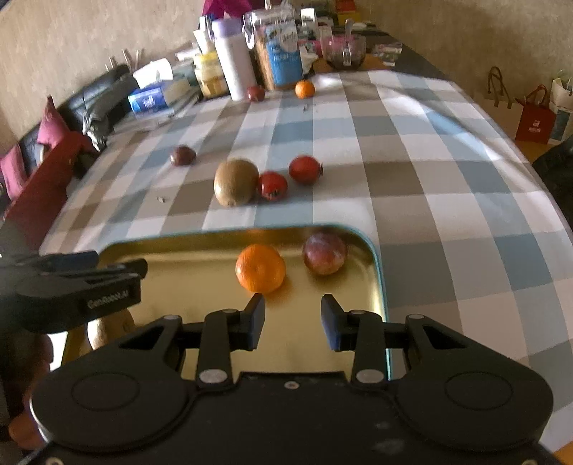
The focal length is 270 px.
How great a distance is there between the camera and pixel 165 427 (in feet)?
0.121

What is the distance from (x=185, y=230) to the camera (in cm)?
30.1

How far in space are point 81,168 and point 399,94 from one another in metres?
0.792

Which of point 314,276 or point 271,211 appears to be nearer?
point 314,276

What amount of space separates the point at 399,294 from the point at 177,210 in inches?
11.03

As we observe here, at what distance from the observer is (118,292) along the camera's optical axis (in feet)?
0.420

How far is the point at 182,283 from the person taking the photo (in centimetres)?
24.9

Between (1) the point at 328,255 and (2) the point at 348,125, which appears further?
(2) the point at 348,125

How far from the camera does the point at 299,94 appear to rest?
1.521ft

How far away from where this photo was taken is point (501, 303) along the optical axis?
7.04 inches

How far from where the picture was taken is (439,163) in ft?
0.981

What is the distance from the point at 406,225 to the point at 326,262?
98 mm

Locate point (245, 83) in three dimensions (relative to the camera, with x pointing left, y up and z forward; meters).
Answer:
(0.104, 0.323, 0.501)

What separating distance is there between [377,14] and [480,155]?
4.622ft

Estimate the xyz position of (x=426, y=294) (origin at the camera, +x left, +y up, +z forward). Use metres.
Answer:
(-0.113, -0.050, 0.203)

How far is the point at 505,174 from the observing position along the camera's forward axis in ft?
0.881

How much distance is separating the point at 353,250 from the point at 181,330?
17.5 centimetres

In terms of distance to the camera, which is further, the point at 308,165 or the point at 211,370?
the point at 308,165

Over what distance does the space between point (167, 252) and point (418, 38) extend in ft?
5.684

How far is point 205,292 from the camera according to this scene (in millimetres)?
239

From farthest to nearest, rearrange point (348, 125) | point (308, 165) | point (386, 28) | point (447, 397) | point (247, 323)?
point (386, 28)
point (348, 125)
point (308, 165)
point (247, 323)
point (447, 397)

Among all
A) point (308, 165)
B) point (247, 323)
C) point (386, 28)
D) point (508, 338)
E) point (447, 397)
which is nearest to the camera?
point (447, 397)

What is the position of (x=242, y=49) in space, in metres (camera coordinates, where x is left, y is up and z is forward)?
(0.105, 0.380, 0.444)
